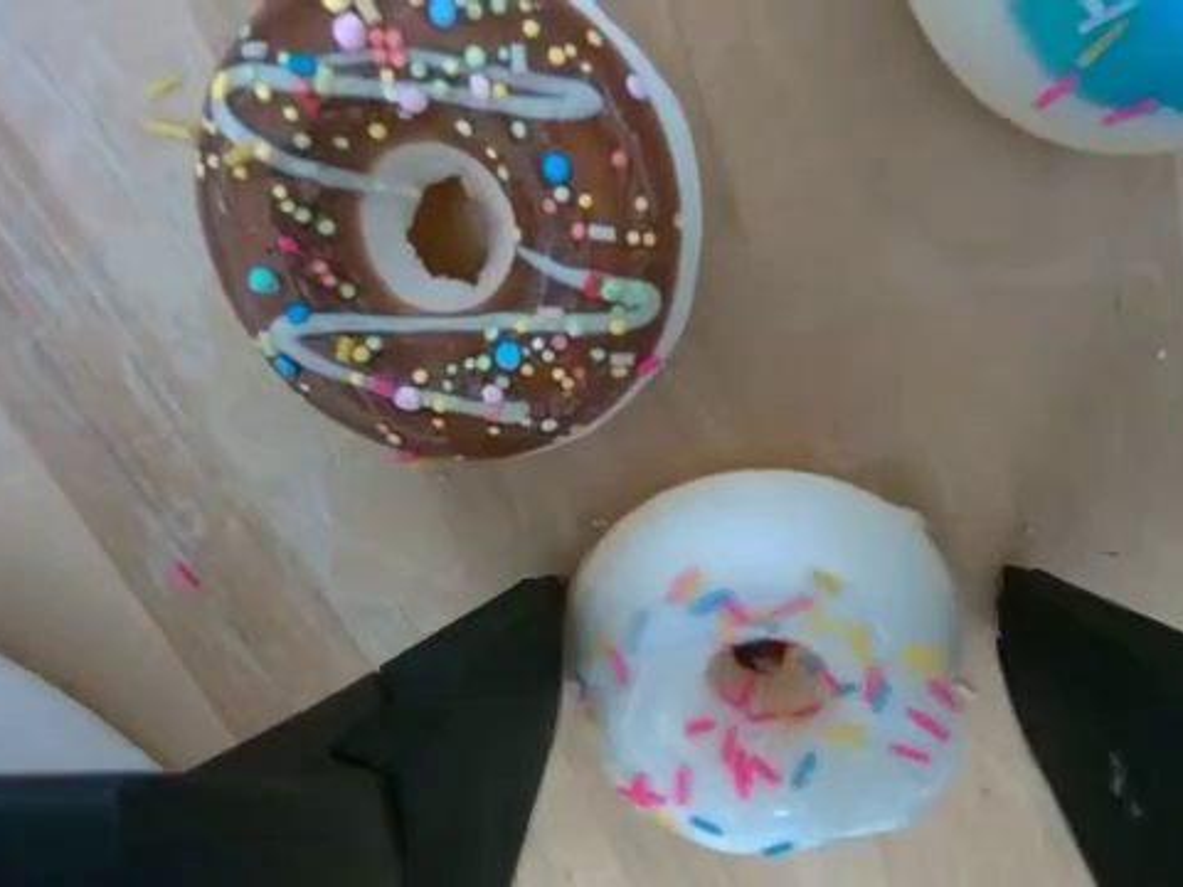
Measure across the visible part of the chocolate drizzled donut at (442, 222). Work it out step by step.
Physical span ≈ 4.6 cm
Opposite edges: (205, 229), (698, 229)
Span in the image = 698 − 205 = 493 px
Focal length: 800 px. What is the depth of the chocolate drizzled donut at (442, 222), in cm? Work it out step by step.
Distance from the camera = focal length × physical span / span in the image = 800 × 4.6 / 493 = 7.5 cm
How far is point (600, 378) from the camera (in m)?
0.079
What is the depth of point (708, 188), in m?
0.091
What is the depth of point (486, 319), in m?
0.078
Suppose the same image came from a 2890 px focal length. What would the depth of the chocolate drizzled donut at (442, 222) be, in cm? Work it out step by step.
Distance from the camera = focal length × physical span / span in the image = 2890 × 4.6 / 493 = 27.0 cm
